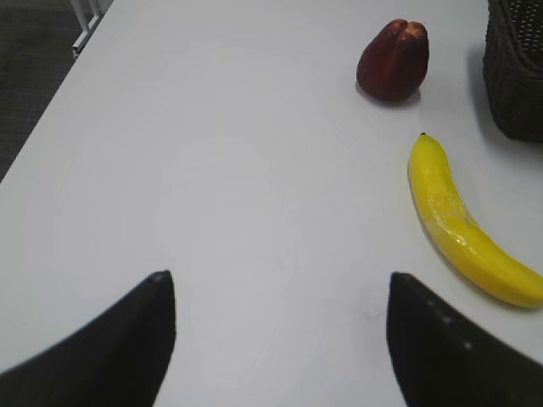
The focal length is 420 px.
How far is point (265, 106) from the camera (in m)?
0.503
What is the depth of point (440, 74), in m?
0.548
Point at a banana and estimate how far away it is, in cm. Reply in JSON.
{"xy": [467, 233], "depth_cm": 36.8}
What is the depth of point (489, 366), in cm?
7.2
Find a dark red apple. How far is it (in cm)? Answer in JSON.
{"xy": [392, 62], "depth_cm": 44.9}
